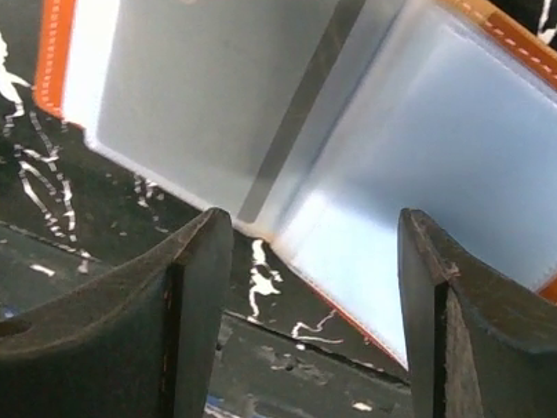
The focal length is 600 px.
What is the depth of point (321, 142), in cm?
15.1
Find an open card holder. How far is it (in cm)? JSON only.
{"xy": [530, 145], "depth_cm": 12.3}
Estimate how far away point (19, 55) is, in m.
0.188
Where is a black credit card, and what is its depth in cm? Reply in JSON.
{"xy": [197, 48], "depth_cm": 14.6}
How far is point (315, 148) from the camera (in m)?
0.152
